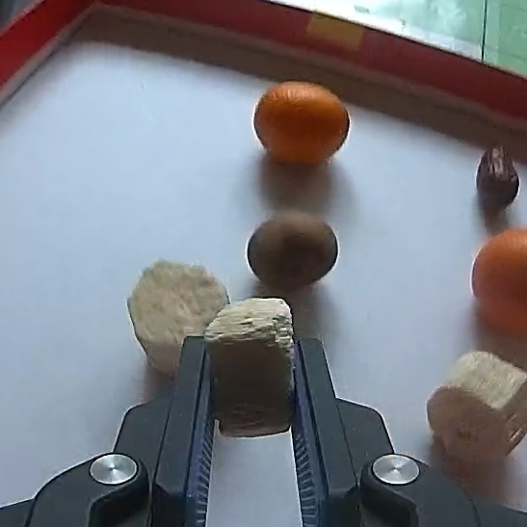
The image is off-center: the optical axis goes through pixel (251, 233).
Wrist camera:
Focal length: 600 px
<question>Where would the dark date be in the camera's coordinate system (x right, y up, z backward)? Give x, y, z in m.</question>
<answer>(0.093, 0.015, -0.208)</answer>
